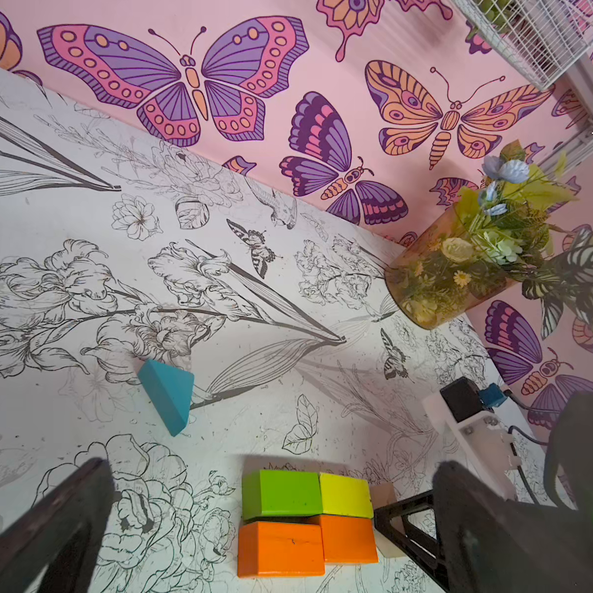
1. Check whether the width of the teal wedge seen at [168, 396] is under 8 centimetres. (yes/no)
yes
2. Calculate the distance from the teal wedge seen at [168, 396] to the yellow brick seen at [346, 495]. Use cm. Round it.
18 centimetres
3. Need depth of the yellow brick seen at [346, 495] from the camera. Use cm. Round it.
30 centimetres
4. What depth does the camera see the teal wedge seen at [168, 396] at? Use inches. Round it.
10 inches
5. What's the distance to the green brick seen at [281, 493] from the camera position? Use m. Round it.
0.27 metres
